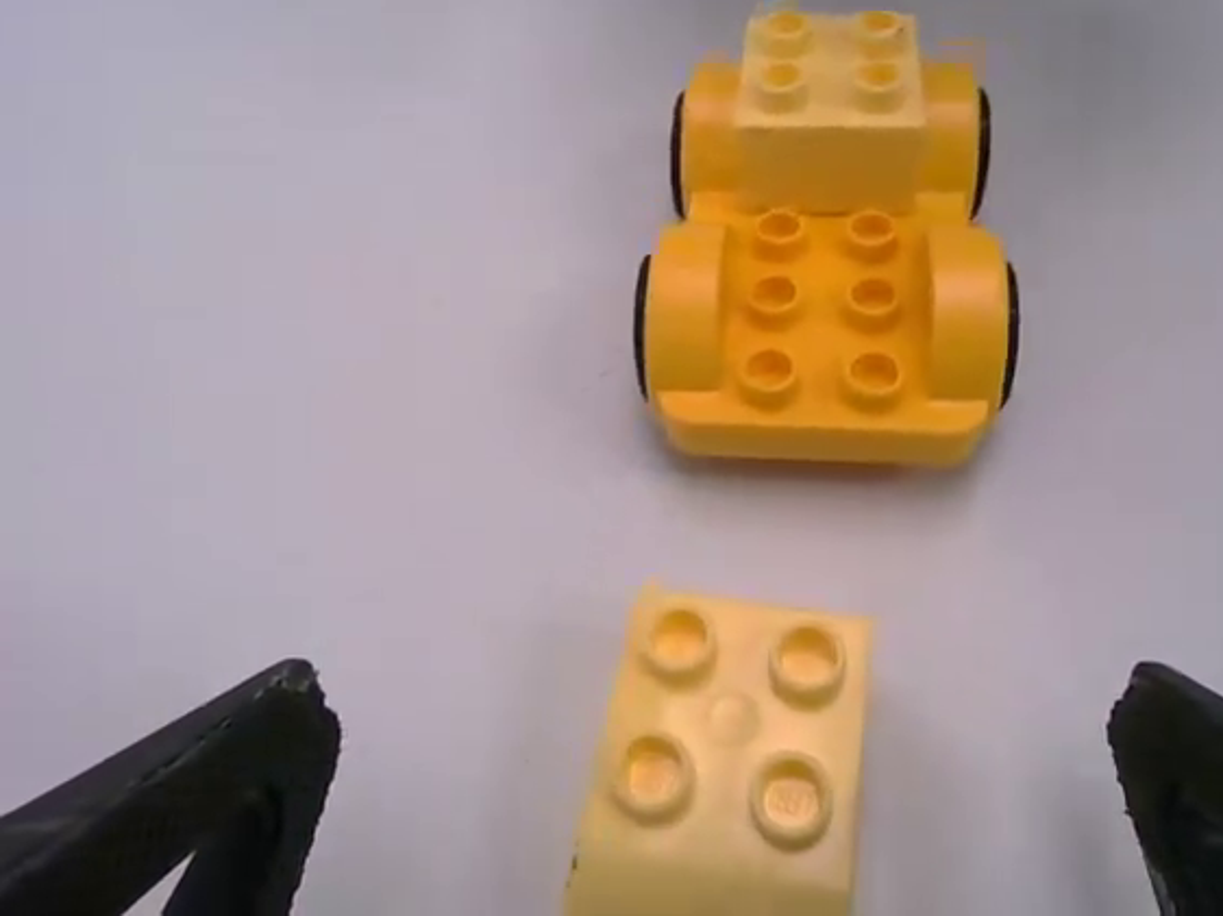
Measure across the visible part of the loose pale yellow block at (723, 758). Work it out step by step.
Actual span ~ 3.2 cm
Endpoints: (600, 750), (860, 768)
Span in pixels = sqrt((860 - 600)**2 + (768 - 750)**2) = 261 px
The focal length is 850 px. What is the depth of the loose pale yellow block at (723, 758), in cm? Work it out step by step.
Depth = focal length * actual span / span in pixels = 850 * 3.2 / 261 = 10.4 cm
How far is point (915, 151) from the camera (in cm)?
14.4
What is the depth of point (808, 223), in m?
0.155
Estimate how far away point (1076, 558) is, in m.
0.136
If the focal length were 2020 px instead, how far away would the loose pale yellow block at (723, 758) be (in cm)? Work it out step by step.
Depth = focal length * actual span / span in pixels = 2020 * 3.2 / 261 = 24.8 cm
